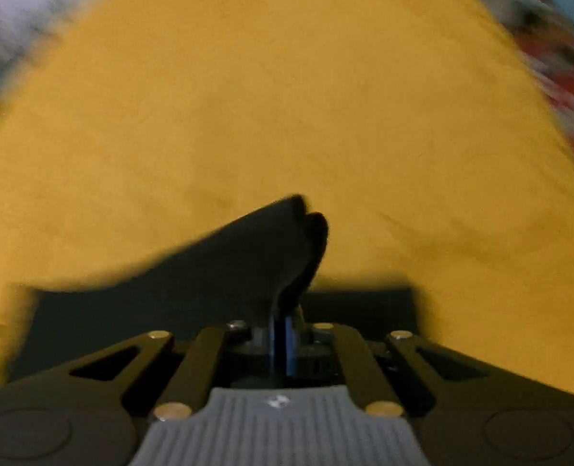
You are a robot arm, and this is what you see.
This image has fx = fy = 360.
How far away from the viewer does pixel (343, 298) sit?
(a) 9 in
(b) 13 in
a
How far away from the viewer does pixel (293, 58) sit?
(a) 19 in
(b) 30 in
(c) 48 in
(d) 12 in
a
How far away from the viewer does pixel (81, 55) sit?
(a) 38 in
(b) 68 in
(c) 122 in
a
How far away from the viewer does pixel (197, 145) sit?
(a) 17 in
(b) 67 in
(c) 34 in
a
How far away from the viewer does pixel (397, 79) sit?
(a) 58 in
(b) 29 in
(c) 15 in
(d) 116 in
c
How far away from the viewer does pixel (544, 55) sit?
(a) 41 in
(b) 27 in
a
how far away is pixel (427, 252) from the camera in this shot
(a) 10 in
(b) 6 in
a
